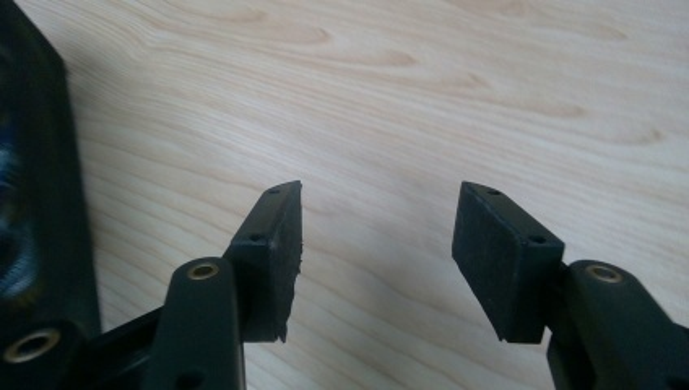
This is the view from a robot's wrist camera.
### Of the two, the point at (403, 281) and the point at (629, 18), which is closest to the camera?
the point at (403, 281)

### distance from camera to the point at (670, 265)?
approx. 0.135 m

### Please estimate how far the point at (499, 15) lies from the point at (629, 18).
approx. 0.068 m

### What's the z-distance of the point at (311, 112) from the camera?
approx. 0.173 m

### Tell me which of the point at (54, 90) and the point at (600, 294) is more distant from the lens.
the point at (54, 90)

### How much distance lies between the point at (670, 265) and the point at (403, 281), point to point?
approx. 0.102 m

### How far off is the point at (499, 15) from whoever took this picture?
approx. 0.195 m

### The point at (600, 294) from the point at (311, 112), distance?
approx. 0.139 m

